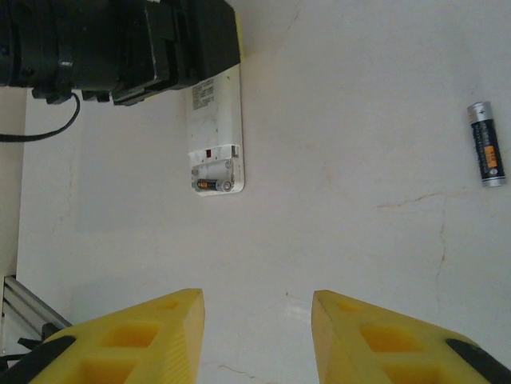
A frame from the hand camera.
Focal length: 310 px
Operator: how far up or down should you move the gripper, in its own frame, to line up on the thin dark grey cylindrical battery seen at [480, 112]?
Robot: 3.7 cm up
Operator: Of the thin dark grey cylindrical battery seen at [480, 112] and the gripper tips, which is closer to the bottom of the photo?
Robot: The gripper tips
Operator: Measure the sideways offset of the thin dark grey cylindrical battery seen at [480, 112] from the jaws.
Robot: 11.3 cm to the right
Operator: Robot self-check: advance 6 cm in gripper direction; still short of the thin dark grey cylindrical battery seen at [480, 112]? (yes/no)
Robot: Yes
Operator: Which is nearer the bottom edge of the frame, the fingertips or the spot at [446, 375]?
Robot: The spot at [446, 375]
